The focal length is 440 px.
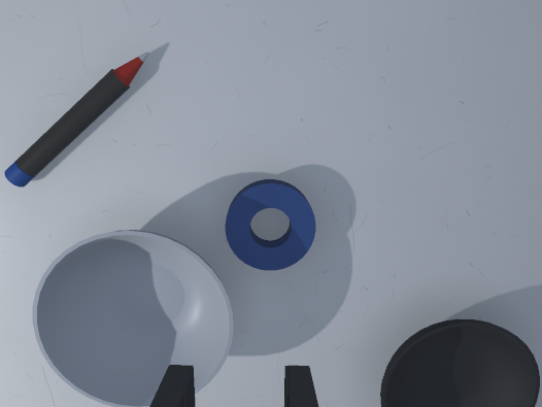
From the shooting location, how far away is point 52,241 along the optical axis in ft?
1.159

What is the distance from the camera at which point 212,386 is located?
38.8 centimetres

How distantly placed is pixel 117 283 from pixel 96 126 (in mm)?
127

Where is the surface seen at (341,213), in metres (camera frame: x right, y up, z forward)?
(0.057, -0.009, 0.355)

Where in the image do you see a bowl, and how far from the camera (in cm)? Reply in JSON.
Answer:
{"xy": [131, 316], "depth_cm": 36.6}

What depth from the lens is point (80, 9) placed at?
316 mm

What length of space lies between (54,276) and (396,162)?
0.270 meters

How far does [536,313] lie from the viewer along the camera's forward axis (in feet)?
1.249

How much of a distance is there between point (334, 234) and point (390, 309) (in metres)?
0.086

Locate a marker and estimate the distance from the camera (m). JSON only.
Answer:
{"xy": [73, 123], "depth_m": 0.317}

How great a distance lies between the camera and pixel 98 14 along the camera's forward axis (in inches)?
12.47

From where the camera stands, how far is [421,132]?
0.342 metres

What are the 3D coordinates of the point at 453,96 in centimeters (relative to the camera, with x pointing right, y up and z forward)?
(14.0, 8.2, 33.7)

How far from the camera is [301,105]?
0.335 m

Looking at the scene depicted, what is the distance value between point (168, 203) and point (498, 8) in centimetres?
28.6

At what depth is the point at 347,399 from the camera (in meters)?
0.395
